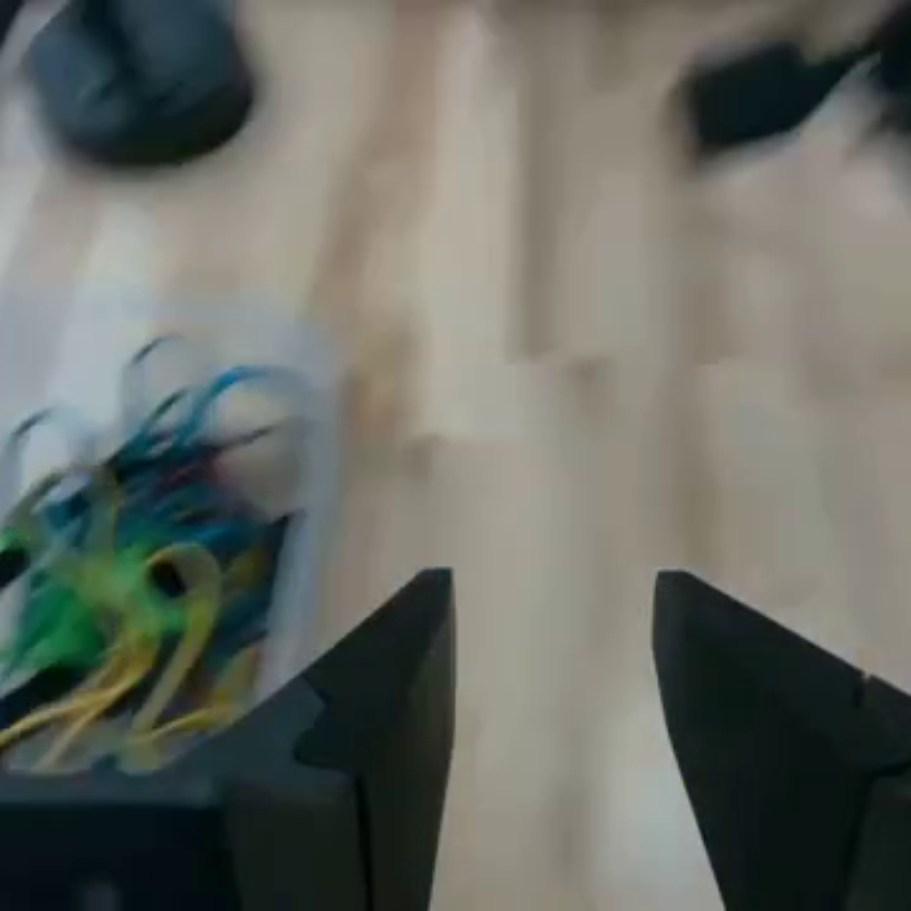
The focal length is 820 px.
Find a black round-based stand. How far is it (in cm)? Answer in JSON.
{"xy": [135, 61], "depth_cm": 44.6}
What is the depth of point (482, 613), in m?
0.335
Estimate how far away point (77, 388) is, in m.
0.387
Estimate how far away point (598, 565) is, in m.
0.344
